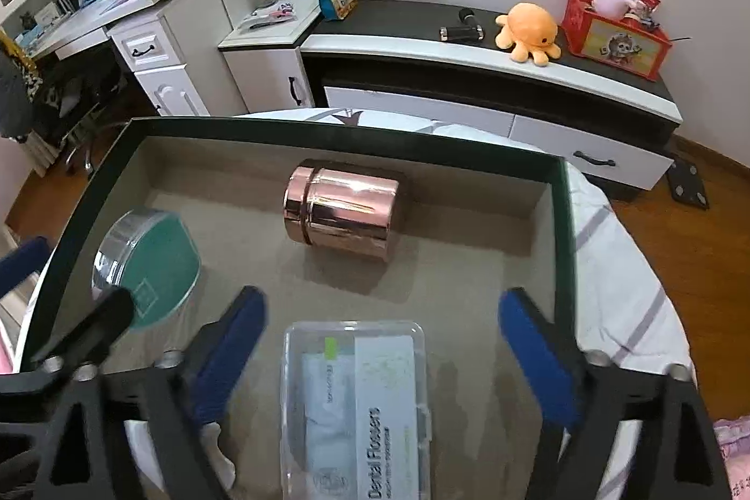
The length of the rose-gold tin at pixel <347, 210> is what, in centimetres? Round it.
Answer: 5 cm.
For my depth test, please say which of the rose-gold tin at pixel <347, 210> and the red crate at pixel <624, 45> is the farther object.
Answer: The red crate.
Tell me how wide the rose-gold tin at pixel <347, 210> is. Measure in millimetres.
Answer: 36 mm.
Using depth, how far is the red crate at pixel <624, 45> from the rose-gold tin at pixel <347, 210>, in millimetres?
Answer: 1017 mm.
